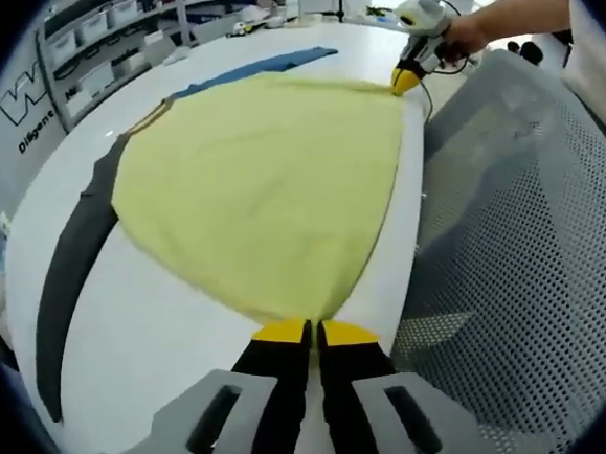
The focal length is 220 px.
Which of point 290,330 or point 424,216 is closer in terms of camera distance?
point 290,330

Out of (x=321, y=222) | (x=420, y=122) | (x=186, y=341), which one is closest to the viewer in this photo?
(x=186, y=341)

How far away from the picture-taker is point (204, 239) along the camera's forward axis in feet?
0.52

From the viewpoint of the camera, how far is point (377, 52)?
1.604 ft

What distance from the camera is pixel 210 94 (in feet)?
1.03

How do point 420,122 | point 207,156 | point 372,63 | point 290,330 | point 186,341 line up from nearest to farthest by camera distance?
1. point 290,330
2. point 186,341
3. point 207,156
4. point 420,122
5. point 372,63

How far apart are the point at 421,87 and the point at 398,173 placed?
0.30 m

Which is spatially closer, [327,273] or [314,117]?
[327,273]

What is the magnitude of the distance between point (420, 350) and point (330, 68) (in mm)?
482

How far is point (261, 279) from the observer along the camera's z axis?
0.463 feet

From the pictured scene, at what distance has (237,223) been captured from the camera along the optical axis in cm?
16.7

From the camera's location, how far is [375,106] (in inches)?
10.59

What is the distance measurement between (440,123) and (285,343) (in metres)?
0.29

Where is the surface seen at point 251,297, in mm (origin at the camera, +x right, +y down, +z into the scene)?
(-33, 45, 135)

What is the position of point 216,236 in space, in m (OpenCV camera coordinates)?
(-0.066, 0.008, 0.160)

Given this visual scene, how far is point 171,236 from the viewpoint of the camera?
0.16m

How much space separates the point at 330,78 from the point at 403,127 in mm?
184

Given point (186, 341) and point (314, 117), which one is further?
point (314, 117)

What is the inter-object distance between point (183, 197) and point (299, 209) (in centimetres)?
10.9

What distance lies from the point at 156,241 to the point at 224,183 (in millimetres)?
82

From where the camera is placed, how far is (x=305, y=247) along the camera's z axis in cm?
15.3

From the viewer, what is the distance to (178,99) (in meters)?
0.32

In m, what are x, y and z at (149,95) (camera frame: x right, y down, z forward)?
(-0.412, -0.338, 0.402)
